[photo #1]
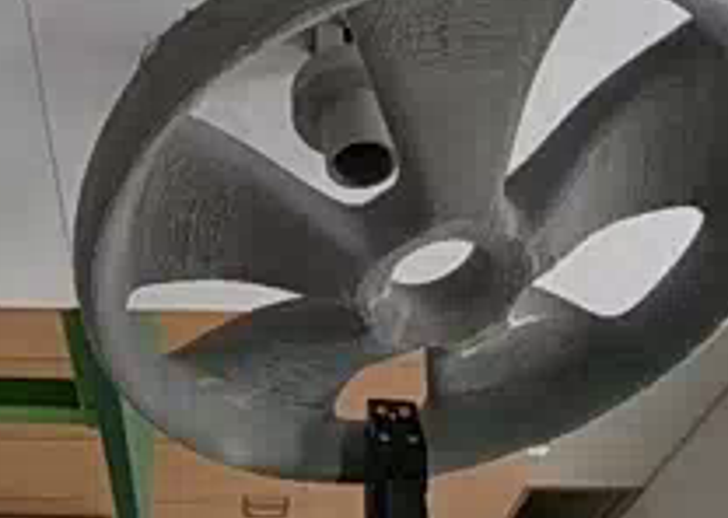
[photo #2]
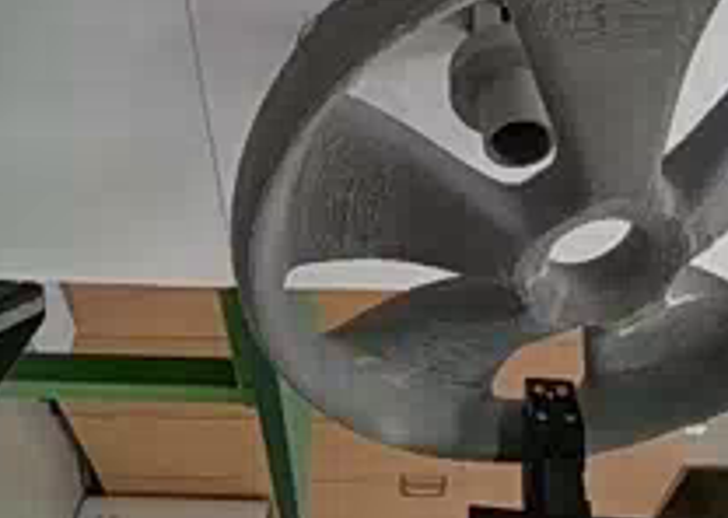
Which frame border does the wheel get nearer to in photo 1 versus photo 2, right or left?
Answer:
left
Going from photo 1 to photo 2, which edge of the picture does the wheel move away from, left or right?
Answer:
left
